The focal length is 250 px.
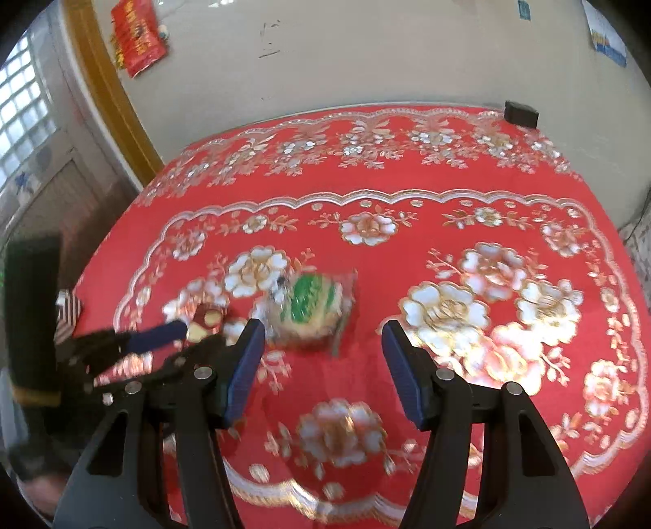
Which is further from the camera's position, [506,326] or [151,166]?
[151,166]

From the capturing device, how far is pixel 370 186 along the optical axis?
0.254m

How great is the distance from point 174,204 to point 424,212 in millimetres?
361

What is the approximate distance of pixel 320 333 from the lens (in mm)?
145

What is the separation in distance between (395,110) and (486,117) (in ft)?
0.587

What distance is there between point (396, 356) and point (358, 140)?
1.057 ft

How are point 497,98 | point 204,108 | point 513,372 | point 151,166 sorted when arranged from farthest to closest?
point 151,166, point 204,108, point 497,98, point 513,372

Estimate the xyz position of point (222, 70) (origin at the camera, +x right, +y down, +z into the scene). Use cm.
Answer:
(-23.0, -44.9, 40.8)

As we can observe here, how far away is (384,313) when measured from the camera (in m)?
0.166

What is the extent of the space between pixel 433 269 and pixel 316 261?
3.70 inches

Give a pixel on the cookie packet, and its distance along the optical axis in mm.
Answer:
[313, 309], 153 mm

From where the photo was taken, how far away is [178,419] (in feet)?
0.167

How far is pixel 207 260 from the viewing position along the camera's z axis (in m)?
0.239

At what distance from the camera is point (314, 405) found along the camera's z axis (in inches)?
5.39

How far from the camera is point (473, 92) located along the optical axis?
1.171ft

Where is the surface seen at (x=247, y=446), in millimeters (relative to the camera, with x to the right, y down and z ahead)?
(-49, 116, 126)

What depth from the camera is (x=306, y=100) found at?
460 millimetres

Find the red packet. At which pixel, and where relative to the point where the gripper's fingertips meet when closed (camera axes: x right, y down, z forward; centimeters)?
[206,322], offset (-9.3, 0.7, 5.0)

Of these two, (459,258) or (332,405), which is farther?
(459,258)
